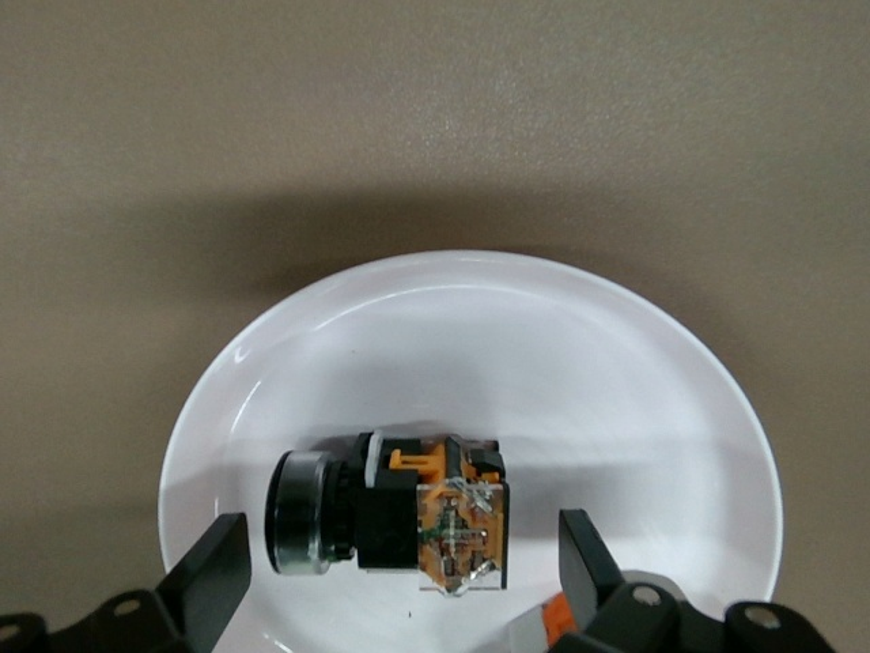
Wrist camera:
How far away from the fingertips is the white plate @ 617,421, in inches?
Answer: 2.9
